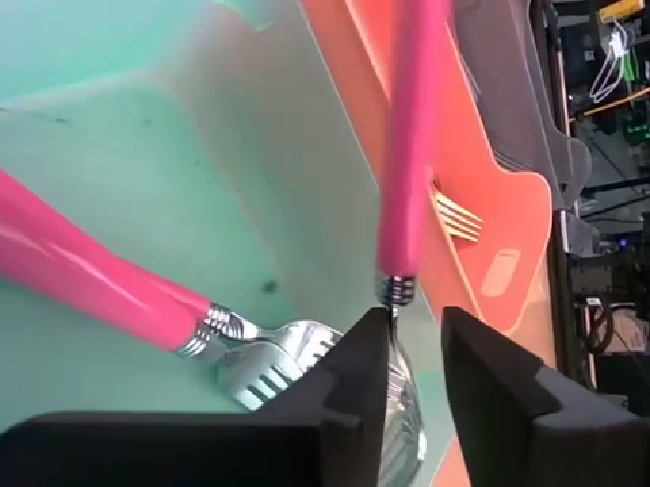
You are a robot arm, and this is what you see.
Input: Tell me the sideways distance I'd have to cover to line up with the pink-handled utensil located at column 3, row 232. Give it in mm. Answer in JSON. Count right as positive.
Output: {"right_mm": -108}
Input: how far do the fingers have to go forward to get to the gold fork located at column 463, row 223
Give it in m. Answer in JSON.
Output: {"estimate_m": 0.179}
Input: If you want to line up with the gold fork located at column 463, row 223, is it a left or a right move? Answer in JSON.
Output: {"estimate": "right"}
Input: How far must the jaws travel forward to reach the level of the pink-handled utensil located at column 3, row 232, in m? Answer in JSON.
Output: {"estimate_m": 0.013}
